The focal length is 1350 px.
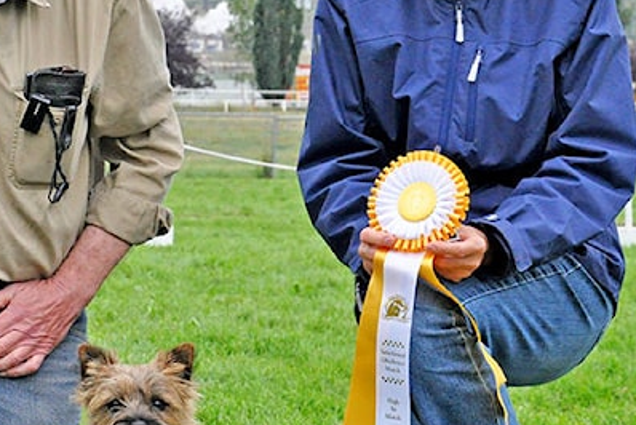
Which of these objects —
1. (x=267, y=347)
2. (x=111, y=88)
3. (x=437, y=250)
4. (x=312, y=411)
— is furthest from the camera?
(x=267, y=347)

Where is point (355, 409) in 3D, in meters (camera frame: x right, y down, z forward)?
(0.10, 0.57, 3.98)

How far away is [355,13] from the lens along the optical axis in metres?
3.96

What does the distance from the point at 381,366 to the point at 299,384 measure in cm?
349

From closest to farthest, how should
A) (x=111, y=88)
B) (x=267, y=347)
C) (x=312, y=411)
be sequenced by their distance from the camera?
(x=111, y=88) → (x=312, y=411) → (x=267, y=347)

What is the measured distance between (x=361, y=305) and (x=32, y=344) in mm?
998

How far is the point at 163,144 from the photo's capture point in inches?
170

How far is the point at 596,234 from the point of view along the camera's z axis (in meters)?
3.81

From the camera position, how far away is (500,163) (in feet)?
12.7

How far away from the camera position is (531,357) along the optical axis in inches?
152

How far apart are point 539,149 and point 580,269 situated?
1.16 feet

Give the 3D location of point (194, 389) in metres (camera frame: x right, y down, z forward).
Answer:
(-0.39, 0.56, 4.29)

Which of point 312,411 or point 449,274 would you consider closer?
point 449,274

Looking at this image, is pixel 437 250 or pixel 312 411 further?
pixel 312 411

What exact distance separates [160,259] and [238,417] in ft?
18.2

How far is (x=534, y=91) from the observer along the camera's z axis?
12.5 feet

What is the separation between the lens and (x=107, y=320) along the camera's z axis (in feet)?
28.8

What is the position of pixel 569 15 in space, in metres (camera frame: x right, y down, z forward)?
(0.69, -0.55, 3.80)

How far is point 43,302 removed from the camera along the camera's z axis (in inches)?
160

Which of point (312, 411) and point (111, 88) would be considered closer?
point (111, 88)

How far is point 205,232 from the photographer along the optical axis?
1436 centimetres

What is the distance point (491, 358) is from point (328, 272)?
25.6ft

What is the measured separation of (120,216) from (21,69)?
1.89 ft
